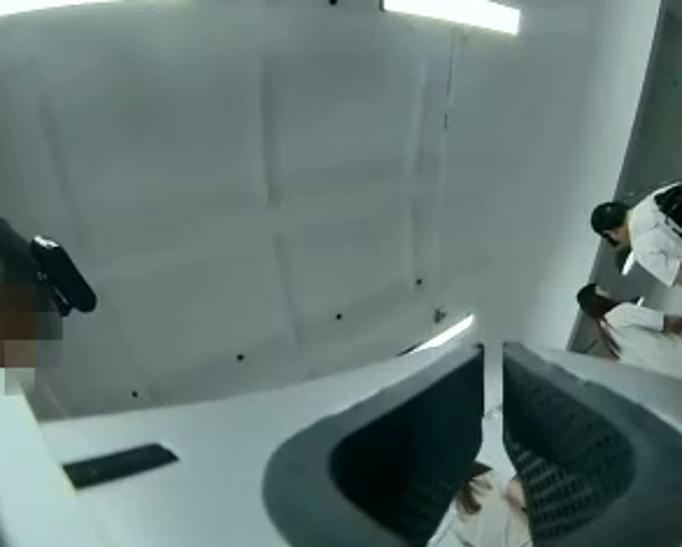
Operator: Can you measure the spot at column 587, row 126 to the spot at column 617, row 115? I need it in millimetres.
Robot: 380 mm
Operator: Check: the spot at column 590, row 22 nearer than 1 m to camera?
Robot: no
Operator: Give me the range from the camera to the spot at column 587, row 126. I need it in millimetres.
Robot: 2789 mm
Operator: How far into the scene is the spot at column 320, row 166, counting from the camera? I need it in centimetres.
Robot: 313.6 cm
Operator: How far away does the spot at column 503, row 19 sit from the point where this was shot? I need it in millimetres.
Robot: 1912 mm
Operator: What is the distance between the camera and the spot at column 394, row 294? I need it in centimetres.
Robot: 448.0 cm
